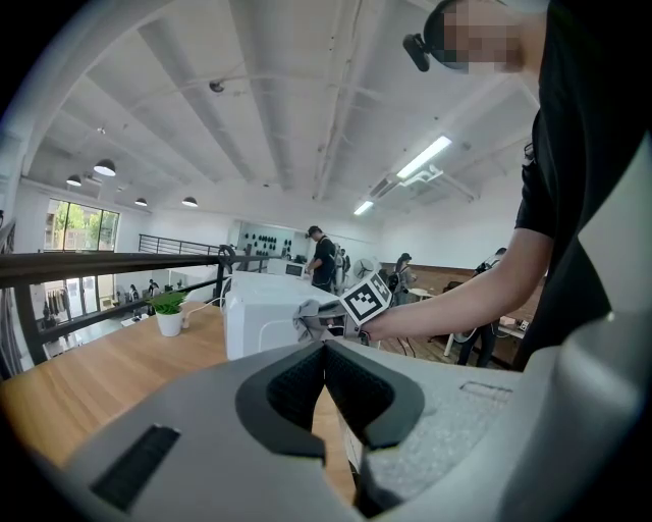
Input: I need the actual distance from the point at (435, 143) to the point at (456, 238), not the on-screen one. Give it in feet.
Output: About 6.8 feet.
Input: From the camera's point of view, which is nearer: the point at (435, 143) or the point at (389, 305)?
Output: The point at (389, 305).
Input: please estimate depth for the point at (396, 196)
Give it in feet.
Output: About 11.7 feet.
